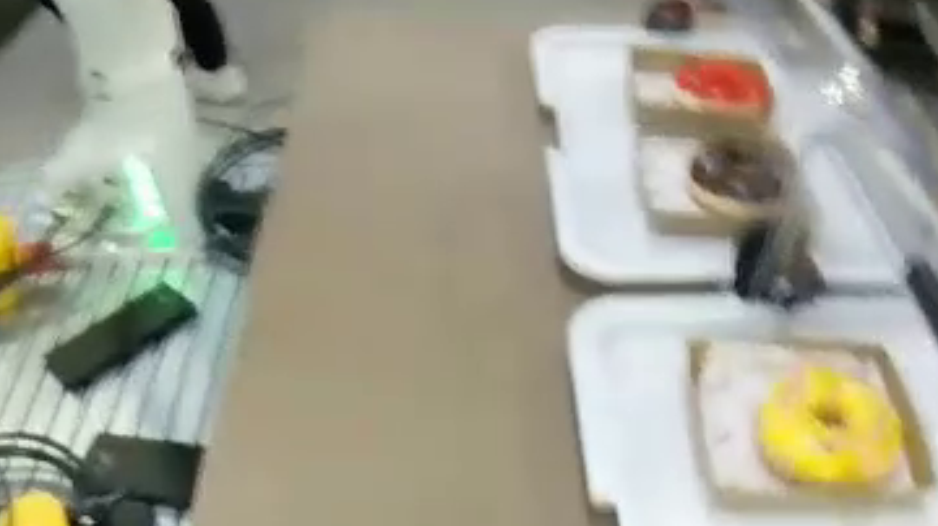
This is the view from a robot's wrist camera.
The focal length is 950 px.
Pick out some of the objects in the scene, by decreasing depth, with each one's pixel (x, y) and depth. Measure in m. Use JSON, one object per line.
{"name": "chocolate donut", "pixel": [728, 178], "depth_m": 0.776}
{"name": "white plastic tray", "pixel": [603, 227], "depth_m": 0.758}
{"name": "yellow donut", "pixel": [822, 425], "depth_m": 0.583}

